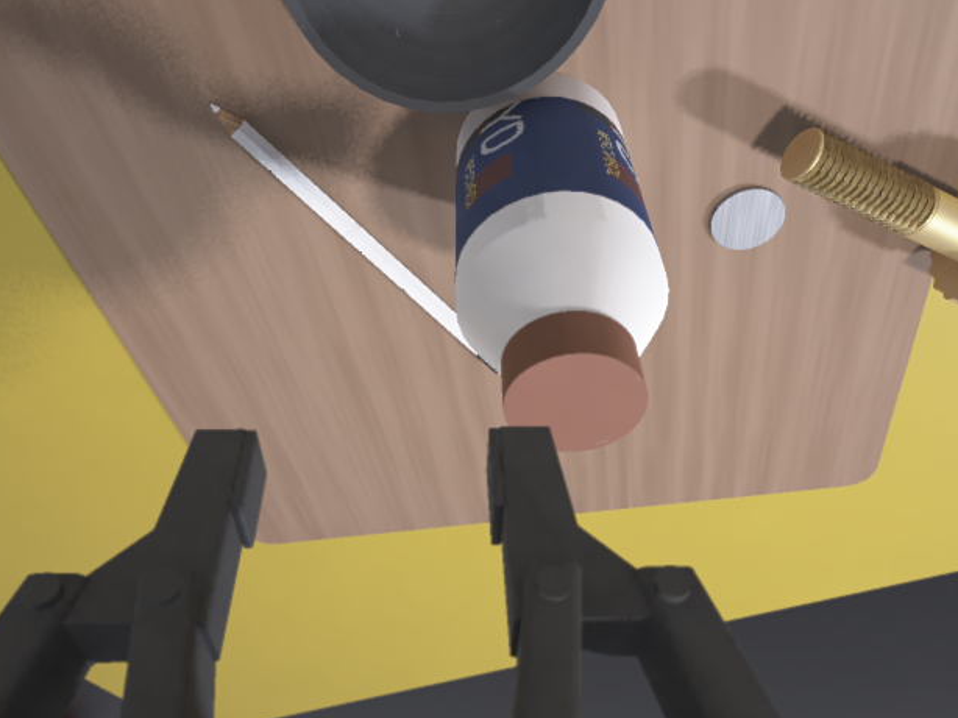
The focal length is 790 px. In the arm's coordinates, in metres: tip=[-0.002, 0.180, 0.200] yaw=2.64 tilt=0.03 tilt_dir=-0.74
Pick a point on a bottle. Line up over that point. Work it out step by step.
Bottle: at (557, 263)
Spot straight below the gripper: (412, 78)
Error right in the image ≈ 0.034 m
Error up in the image ≈ -0.004 m
Image right, in the arm's axes = (cos(yaw), sin(yaw)) = (cos(2.64), sin(2.64)) = (-0.877, 0.481)
Image up, in the arm's axes = (-sin(yaw), cos(yaw)) = (-0.481, -0.877)
Move = error right · image right + error up · image up = 0.034 · (-0.877, 0.481) + (-0.004) · (-0.481, -0.877) = (-0.028, 0.020) m
New position = tip + move = (-0.002, 0.180) + (-0.028, 0.020) = (-0.030, 0.200) m
Distance to move = √((-0.028)² + 0.020²) = 0.034 m
Lined up to begin with (within 0.02 m)? 0.034 ≥ 0.02, so no
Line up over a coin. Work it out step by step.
Coin: at (746, 217)
Spot straight below the gripper: (412, 78)
Error right in the image ≈ 0.106 m
Error up in the image ≈ -0.044 m
Image right, in the arm's axes = (cos(yaw), sin(yaw)) = (cos(2.64), sin(2.64)) = (-0.877, 0.481)
Image up, in the arm's axes = (-sin(yaw), cos(yaw)) = (-0.481, -0.877)
Move = error right · image right + error up · image up = 0.106 · (-0.877, 0.481) + (-0.044) · (-0.481, -0.877) = (-0.072, 0.090) m
New position = tip + move = (-0.002, 0.180) + (-0.072, 0.090) = (-0.074, 0.270) m
Distance to move = √((-0.072)² + 0.090²) = 0.115 m
Lined up to begin with (within 0.02 m)? 0.115 ≥ 0.02, so no
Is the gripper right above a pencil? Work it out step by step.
Pencil: at (339, 220)
Spot straight below the gripper: (412, 78)
Error right in the image ≈ -0.024 m
Error up in the image ≈ -0.044 m
Image right, in the arm's axes = (cos(yaw), sin(yaw)) = (cos(2.64), sin(2.64)) = (-0.877, 0.481)
Image up, in the arm's axes = (-sin(yaw), cos(yaw)) = (-0.481, -0.877)
Move = error right · image right + error up · image up = -0.024 · (-0.877, 0.481) + (-0.044) · (-0.481, -0.877) = (0.042, 0.027) m
New position = tip + move = (-0.002, 0.180) + (0.042, 0.027) = (0.040, 0.207) m
Distance to move = √(0.042² + 0.027²) = 0.050 m
Lined up (within 0.02 m)? 0.050 ≥ 0.02, so no
